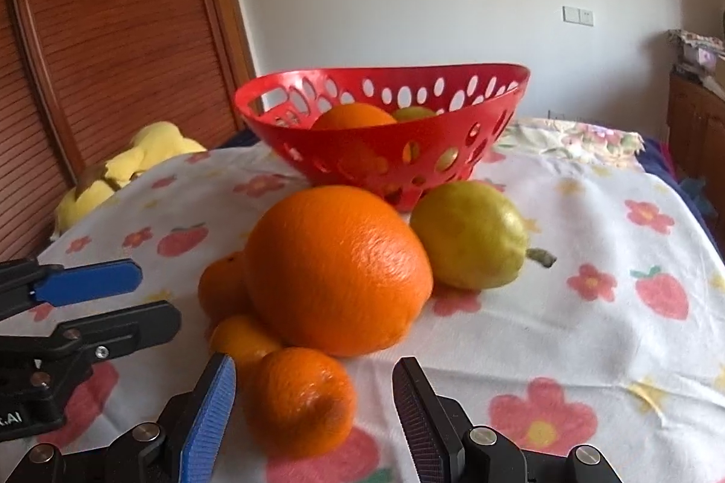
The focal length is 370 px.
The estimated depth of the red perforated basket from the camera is 8 in.
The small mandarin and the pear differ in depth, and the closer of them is the small mandarin.
